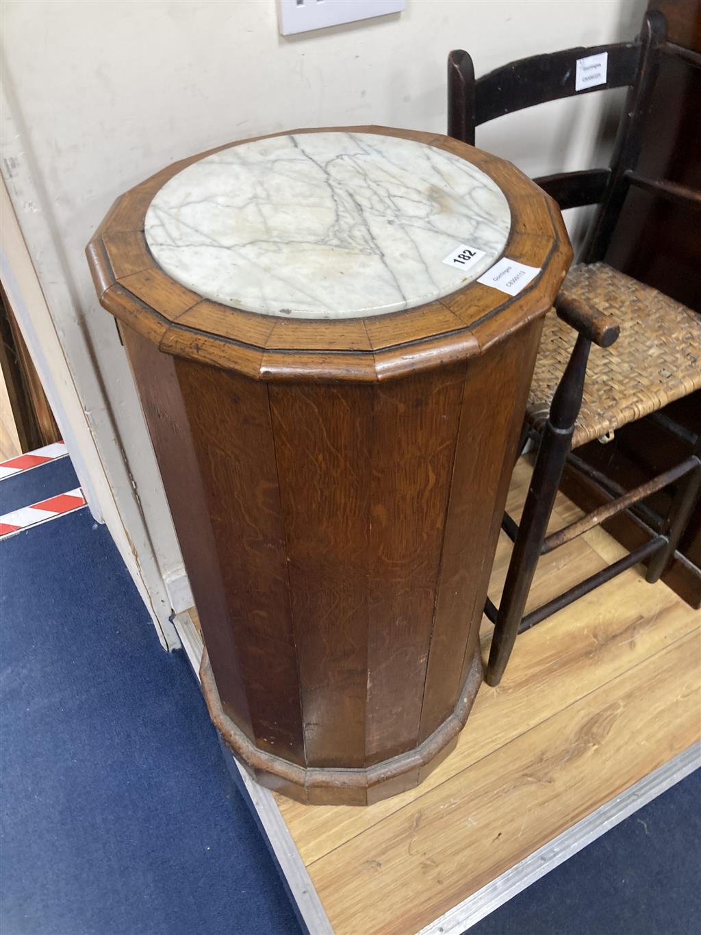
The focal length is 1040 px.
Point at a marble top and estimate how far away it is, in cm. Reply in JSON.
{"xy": [327, 224], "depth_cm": 94.1}
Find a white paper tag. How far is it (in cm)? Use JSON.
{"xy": [508, 276], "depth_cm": 90.0}
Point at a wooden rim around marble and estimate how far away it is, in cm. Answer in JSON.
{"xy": [340, 336], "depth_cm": 84.0}
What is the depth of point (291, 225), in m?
0.941
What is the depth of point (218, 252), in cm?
91.4
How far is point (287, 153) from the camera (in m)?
1.044
